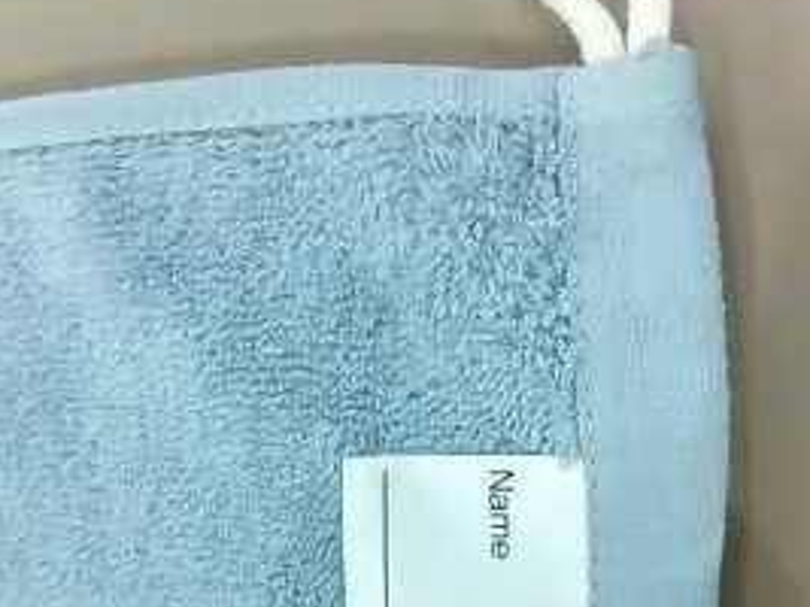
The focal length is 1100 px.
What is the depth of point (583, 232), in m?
0.140
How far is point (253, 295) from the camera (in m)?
0.158
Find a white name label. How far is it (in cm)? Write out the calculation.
Location: (462, 544)
Endpoints: (347, 567), (587, 567)
Size in pixels = 587 - 347 = 240 px
Actual size ≈ 3.5 cm
Depth = focal length * actual size / size in pixels = 1100 * 3.5 / 240 = 16.0 cm
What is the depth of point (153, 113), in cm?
15.7
